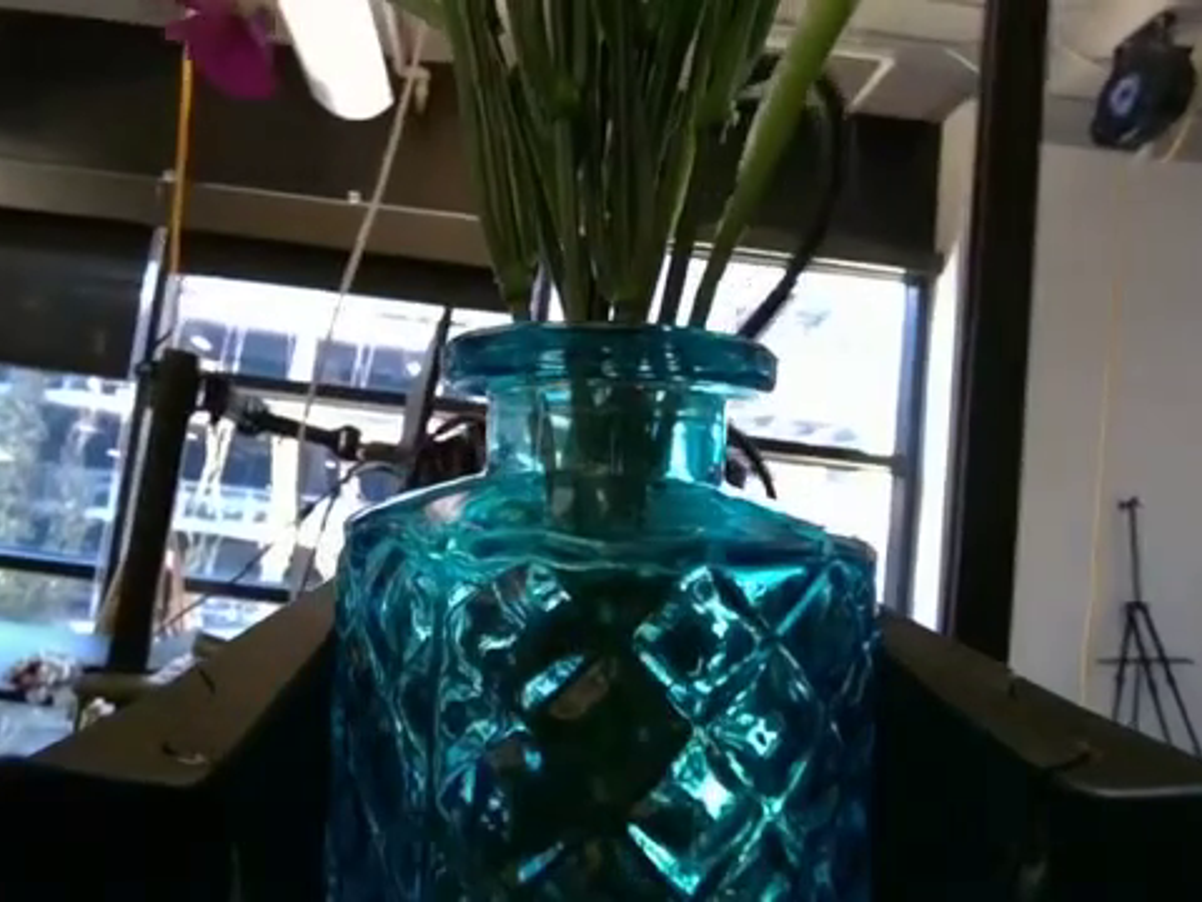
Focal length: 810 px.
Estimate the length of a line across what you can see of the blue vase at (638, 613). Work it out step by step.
True size ~ 5.3 cm
Edges: (339, 613), (872, 613)
Apparent size = 872 - 339 = 533 px
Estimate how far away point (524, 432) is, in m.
0.089
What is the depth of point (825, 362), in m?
3.029
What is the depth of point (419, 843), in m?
0.071
